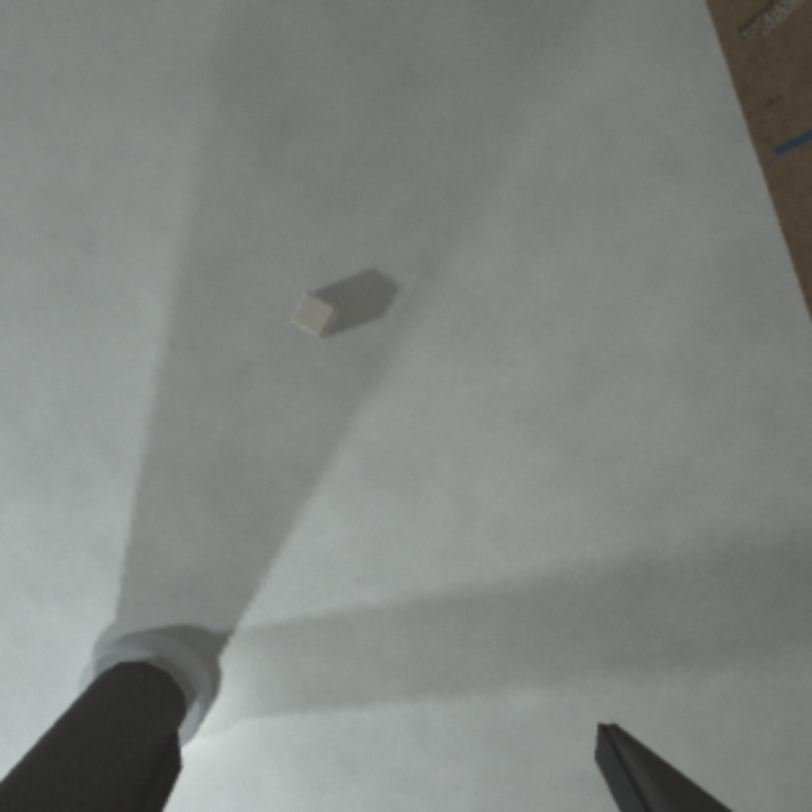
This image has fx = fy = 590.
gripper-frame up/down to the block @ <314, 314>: 3.2 in up
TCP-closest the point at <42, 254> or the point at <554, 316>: the point at <554, 316>
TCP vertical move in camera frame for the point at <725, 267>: up
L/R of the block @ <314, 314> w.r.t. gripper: left
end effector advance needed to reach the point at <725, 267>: 10.8 in
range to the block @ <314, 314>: 13.5 in
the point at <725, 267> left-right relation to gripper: right
